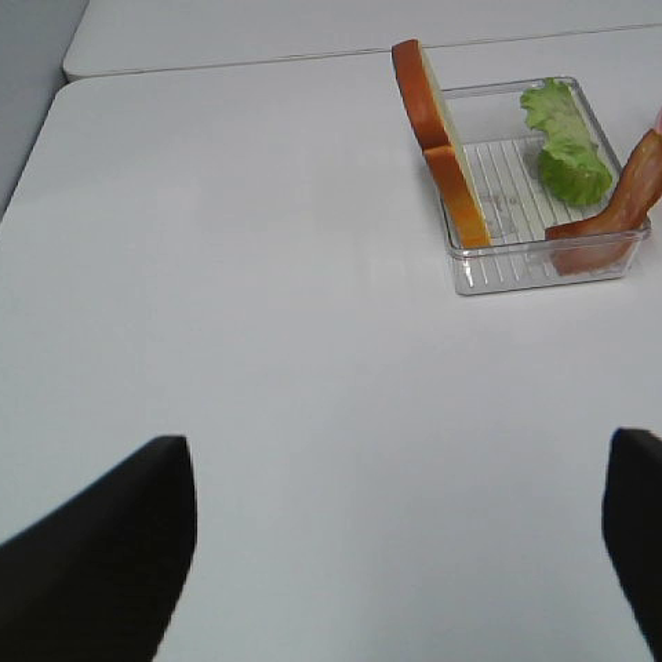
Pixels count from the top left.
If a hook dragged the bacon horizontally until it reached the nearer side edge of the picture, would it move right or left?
Right
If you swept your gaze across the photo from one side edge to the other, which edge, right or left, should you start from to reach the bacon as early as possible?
Right
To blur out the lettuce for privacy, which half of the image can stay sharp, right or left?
Left
